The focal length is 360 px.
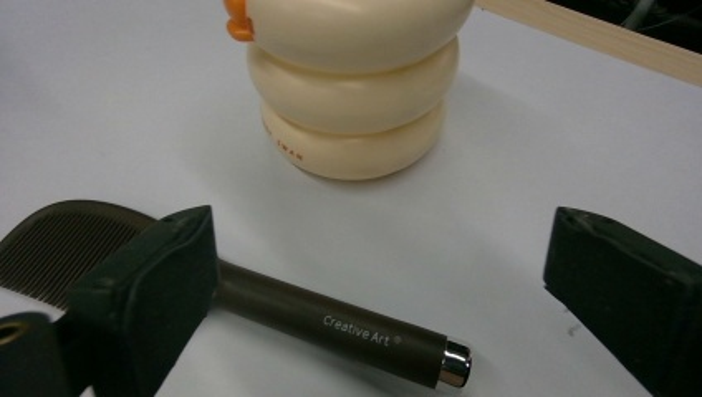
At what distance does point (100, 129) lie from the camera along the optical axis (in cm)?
22.3

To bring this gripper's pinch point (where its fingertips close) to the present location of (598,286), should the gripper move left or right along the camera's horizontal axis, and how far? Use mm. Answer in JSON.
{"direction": "right", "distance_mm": 44}

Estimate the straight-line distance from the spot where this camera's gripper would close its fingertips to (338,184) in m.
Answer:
0.084

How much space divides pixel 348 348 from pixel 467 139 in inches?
5.49

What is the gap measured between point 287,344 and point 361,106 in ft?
0.334

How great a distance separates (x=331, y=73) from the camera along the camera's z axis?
14.0 centimetres

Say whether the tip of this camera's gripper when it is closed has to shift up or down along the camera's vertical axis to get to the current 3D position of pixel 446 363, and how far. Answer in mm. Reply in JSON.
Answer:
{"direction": "down", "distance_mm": 50}

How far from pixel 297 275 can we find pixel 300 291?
0.022 m

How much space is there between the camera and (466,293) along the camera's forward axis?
0.157m

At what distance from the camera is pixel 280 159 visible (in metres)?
0.206

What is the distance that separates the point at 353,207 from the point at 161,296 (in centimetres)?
12.7

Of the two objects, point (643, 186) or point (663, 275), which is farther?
point (643, 186)

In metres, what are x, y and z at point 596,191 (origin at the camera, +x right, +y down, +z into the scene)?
(0.129, -0.004, 0.188)

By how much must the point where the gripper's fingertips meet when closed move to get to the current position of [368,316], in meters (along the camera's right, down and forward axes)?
(-0.002, 0.037, 0.020)

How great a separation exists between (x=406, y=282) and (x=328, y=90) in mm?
89

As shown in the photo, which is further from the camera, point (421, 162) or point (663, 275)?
point (421, 162)

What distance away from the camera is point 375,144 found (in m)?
0.168

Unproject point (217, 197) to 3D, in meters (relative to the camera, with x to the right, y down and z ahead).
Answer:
(-0.070, 0.000, 0.191)

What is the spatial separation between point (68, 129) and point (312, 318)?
0.205 metres

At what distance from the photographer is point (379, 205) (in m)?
0.185

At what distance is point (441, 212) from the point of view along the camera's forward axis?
7.18 inches

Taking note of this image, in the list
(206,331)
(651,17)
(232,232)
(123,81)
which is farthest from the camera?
(651,17)

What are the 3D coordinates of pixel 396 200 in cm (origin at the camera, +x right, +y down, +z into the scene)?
(2.4, 0.2, 18.7)

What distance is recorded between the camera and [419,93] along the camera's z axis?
15.1 centimetres

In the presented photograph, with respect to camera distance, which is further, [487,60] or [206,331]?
[487,60]

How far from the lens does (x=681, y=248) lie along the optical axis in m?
0.168

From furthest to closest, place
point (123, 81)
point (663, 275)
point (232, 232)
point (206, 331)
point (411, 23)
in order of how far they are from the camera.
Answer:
1. point (123, 81)
2. point (232, 232)
3. point (206, 331)
4. point (411, 23)
5. point (663, 275)
